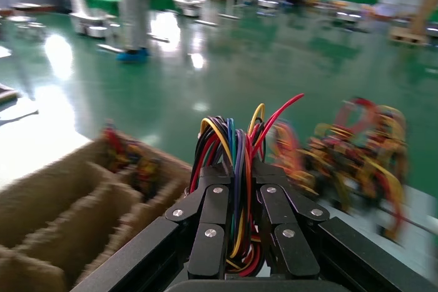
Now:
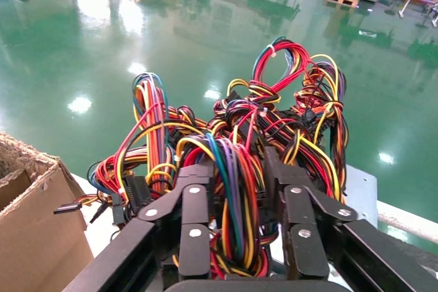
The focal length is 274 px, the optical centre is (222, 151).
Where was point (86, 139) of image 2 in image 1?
hidden
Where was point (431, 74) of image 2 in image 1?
out of view
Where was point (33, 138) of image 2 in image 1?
hidden
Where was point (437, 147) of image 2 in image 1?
out of view
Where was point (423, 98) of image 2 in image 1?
out of view
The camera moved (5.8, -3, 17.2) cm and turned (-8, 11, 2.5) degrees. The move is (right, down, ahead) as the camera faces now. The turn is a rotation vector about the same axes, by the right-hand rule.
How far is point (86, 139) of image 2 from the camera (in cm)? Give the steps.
Match in image 1: hidden, so can't triangulate
Estimated depth ≈ 154.4 cm
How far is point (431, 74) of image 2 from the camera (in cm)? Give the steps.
Match in image 1: out of view, so can't triangulate
Estimated depth ≈ 277.1 cm
